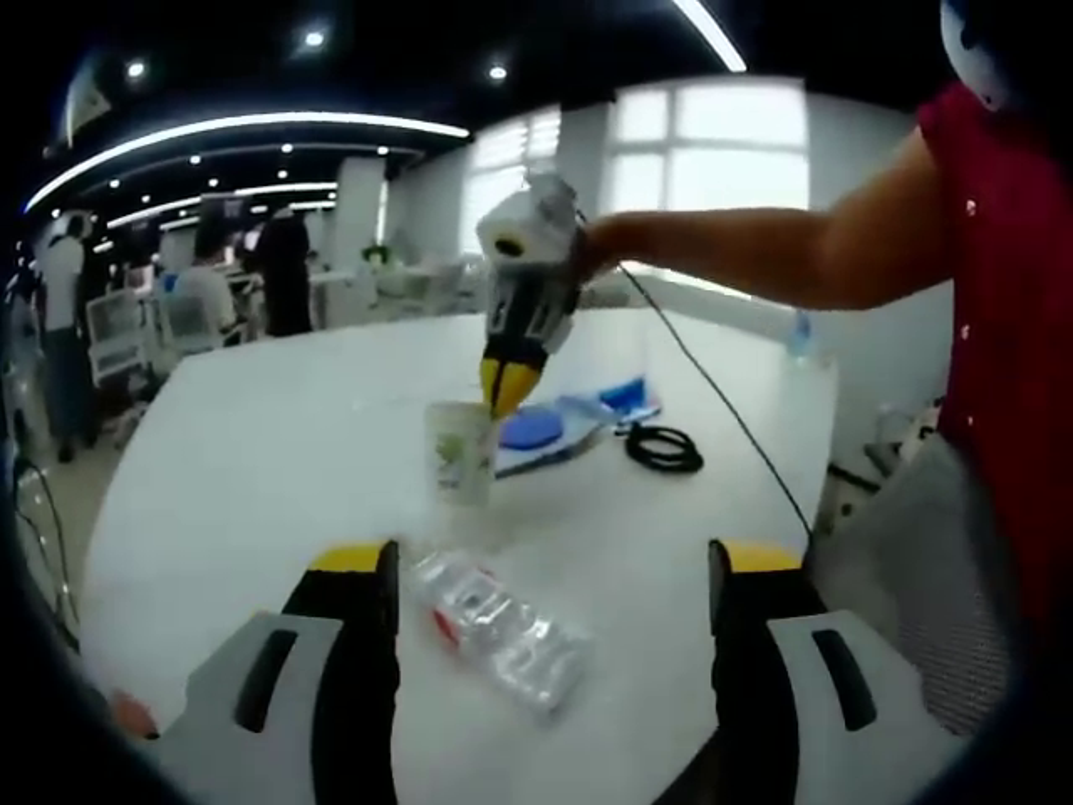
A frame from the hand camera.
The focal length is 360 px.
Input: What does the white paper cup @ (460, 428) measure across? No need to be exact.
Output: Approximately 5 centimeters.
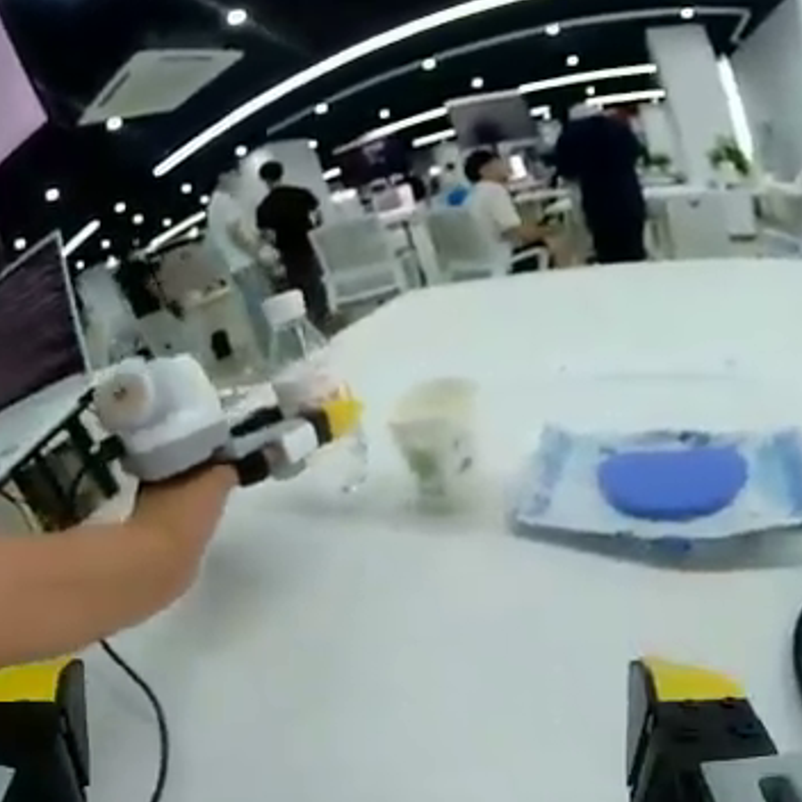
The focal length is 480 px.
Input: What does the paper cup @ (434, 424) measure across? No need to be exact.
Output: Approximately 6 centimeters.
